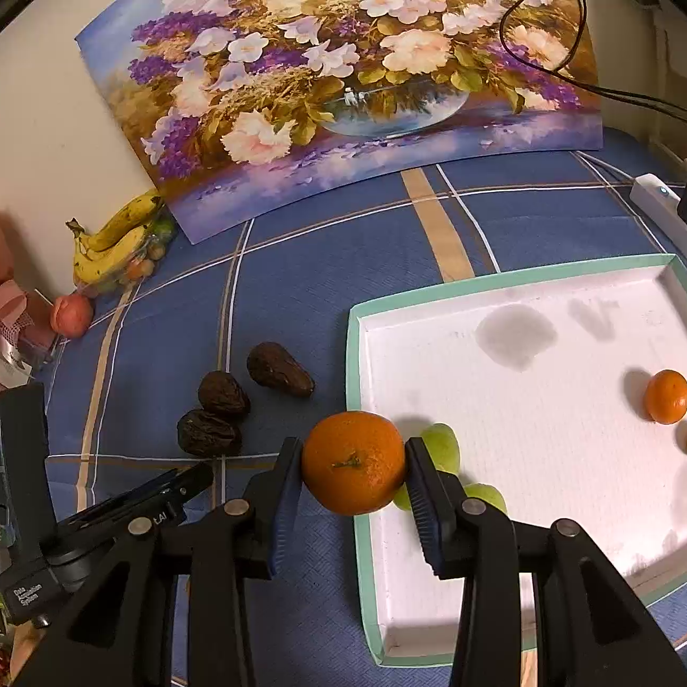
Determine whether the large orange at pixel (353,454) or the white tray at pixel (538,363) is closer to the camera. large orange
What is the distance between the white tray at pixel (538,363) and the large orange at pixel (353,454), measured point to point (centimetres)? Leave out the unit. 15.7
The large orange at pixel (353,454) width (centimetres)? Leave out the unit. 3.6
